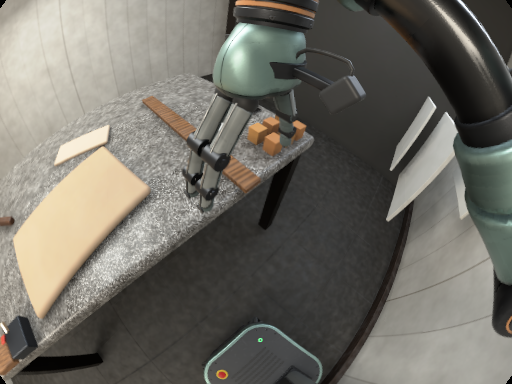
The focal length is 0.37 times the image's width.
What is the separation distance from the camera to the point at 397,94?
1260mm

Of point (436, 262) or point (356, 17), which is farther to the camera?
point (356, 17)

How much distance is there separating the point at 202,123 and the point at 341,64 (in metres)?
2.030

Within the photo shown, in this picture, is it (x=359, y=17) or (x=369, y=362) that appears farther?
(x=359, y=17)

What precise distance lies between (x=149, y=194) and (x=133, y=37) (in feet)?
8.554

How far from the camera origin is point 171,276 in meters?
0.973

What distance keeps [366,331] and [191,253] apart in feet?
3.976

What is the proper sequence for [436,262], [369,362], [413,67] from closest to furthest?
[369,362], [436,262], [413,67]

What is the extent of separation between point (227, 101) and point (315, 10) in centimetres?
9.9

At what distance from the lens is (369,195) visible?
1.601 metres

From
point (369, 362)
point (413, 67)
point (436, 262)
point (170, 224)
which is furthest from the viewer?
point (413, 67)

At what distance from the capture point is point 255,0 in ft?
0.246

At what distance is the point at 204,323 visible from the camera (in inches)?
33.19

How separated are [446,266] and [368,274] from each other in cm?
60.8

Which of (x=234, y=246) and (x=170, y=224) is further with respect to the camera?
(x=234, y=246)

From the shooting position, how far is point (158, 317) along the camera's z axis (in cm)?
80.8

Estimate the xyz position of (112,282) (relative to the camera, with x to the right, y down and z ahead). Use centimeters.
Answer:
(-31.4, 19.8, 29.9)

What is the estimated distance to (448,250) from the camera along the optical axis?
0.643m

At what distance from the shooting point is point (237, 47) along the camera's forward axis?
0.095 meters

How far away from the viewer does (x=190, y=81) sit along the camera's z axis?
0.916 m

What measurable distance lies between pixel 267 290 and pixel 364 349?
0.729 m

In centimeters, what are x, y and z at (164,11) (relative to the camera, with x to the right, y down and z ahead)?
(-122.6, -241.8, 149.9)

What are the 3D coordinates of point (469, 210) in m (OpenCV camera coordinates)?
(0.132, 0.011, 0.063)
